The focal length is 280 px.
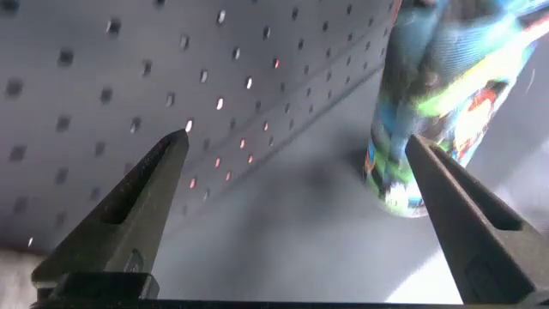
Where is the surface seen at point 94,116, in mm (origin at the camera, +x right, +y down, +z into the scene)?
(-96, -21, 148)

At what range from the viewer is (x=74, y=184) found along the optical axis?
0.537 feet

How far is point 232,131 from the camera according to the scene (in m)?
0.22

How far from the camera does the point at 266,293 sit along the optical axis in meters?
0.21

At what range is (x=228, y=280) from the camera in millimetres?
221

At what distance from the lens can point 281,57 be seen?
0.21 m

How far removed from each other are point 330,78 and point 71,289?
241 mm

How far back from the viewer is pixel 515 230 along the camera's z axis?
78 millimetres

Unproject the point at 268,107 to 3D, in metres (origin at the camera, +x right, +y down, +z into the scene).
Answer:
(-0.007, -0.040, 0.232)

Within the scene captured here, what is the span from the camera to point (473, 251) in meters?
0.08

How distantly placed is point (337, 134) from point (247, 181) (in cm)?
9.7

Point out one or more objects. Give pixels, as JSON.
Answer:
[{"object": "back can", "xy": [437, 102]}]

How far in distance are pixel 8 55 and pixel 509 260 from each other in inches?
7.15

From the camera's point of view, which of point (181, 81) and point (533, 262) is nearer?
point (533, 262)

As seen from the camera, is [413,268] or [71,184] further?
[413,268]

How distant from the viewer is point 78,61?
128mm

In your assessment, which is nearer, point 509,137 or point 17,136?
point 17,136

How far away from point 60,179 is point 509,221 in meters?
0.20
